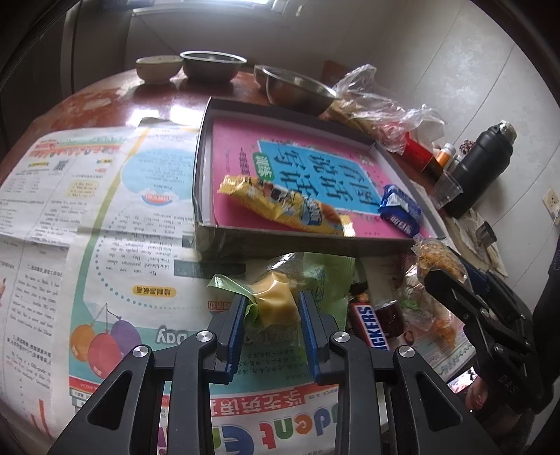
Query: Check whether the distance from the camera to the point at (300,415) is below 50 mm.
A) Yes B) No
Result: B
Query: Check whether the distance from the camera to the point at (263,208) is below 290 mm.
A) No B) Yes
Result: B
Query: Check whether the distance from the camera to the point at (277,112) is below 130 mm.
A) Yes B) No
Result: B
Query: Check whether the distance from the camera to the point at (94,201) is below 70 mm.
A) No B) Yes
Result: A
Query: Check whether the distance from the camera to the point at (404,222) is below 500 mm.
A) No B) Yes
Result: B
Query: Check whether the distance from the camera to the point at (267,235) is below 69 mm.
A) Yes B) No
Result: B
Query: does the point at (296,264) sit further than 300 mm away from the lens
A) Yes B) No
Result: B
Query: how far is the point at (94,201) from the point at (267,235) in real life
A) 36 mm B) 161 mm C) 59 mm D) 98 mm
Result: B
